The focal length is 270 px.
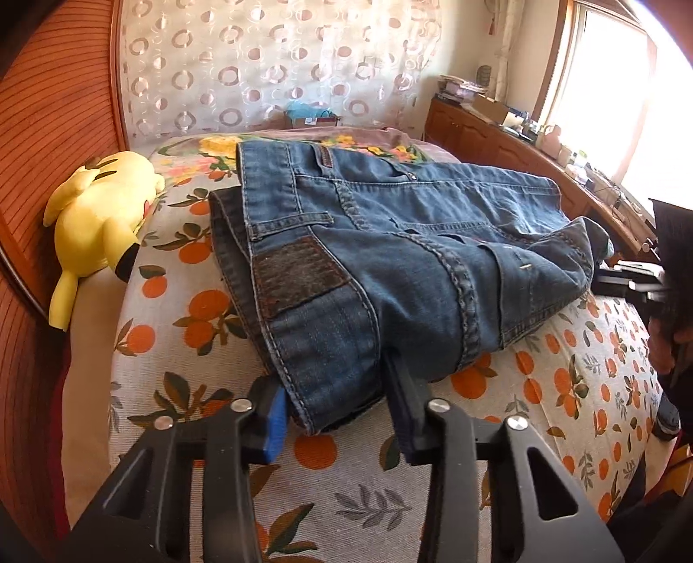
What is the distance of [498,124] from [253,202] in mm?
1820

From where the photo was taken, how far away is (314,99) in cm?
148.9

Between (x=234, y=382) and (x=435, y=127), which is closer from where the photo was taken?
(x=234, y=382)

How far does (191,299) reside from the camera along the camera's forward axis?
0.507ft

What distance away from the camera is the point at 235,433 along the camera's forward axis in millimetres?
65

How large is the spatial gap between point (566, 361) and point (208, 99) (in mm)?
1985

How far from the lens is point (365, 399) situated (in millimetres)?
112

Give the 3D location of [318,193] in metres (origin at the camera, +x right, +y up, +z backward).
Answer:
(-0.016, 0.073, -0.190)

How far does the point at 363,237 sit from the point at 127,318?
158 millimetres

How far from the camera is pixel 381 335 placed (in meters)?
0.110

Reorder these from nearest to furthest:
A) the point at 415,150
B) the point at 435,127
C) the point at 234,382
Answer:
the point at 234,382 → the point at 415,150 → the point at 435,127

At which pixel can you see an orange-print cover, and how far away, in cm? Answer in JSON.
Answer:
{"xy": [303, 485], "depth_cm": 9.9}

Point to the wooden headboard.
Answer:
(52,108)

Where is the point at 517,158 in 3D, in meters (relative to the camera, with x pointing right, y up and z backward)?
(1.042, 0.786, -1.176)

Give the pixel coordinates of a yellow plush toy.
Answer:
(99, 217)

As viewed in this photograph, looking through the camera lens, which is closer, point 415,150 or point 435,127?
point 415,150

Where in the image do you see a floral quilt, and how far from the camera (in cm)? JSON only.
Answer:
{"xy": [220, 147], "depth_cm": 83.4}

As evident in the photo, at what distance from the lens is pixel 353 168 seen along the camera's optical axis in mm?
221

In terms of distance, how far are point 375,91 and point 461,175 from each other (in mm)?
1786

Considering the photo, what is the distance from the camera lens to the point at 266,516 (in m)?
0.086

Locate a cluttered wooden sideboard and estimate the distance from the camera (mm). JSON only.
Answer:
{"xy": [520, 139], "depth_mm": 1185}

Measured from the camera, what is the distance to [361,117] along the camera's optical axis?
1654 millimetres
